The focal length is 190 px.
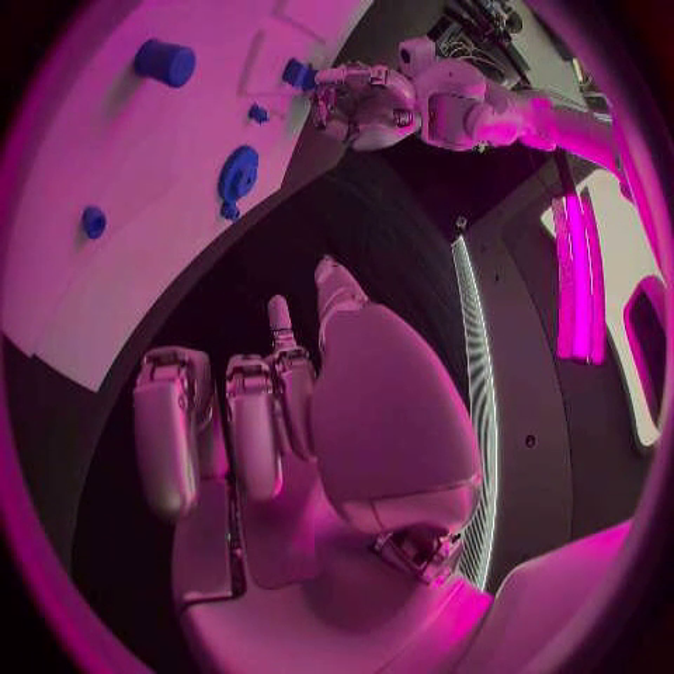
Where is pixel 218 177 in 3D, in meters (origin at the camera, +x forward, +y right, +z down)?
(0.160, -0.127, -0.143)

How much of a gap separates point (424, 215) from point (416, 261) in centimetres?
103.8

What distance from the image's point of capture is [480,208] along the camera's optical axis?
73.92 inches

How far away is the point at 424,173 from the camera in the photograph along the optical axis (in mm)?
1969

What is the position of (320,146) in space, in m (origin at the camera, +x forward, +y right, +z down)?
(0.378, -0.028, -0.379)

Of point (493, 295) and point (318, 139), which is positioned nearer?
point (318, 139)

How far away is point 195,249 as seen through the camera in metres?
0.20

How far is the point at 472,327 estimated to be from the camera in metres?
1.53

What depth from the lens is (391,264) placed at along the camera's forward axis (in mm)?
1247

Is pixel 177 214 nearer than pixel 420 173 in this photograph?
Yes

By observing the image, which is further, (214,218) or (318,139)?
(318,139)

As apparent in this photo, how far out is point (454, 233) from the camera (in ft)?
7.31

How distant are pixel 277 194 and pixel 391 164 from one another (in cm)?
252.1

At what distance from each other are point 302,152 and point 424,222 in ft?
7.10

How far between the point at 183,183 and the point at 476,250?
8.815 feet

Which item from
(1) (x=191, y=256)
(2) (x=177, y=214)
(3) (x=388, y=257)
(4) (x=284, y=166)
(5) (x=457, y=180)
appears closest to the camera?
(2) (x=177, y=214)

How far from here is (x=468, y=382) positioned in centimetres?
135.9

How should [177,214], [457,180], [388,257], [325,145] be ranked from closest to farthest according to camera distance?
1. [177,214]
2. [325,145]
3. [388,257]
4. [457,180]

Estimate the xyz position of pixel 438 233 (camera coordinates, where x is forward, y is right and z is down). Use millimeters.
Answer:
(2117, 1410, -1090)

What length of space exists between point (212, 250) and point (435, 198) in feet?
9.24

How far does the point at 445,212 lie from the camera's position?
2.13m

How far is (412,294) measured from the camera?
1.28 m

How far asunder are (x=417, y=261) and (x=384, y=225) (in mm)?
400
